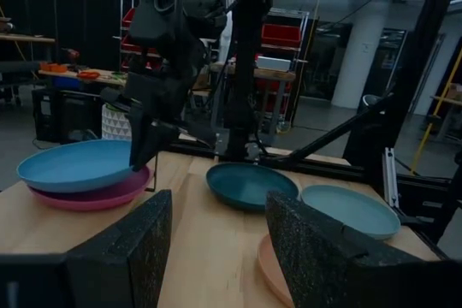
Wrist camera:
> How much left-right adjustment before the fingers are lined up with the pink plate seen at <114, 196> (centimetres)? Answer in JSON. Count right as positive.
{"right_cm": -14.4}
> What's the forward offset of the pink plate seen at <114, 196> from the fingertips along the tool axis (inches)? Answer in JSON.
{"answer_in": 11.5}
